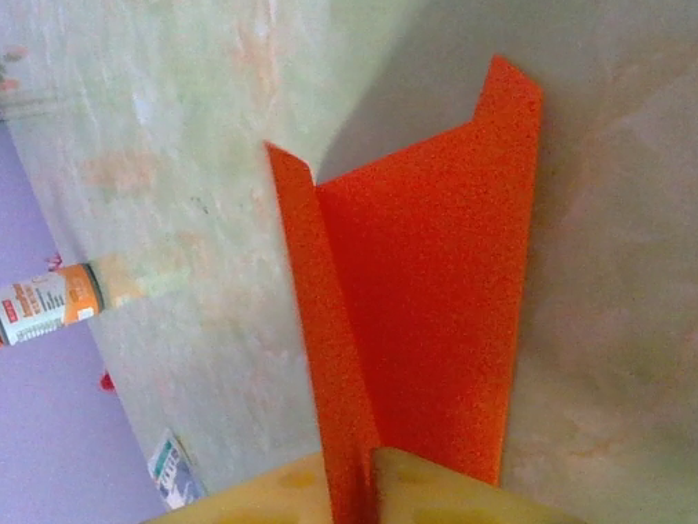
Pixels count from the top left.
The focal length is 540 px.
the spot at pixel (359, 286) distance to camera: 0.136 m
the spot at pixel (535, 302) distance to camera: 0.108 m
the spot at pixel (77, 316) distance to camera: 0.497 m
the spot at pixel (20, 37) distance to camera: 0.430 m
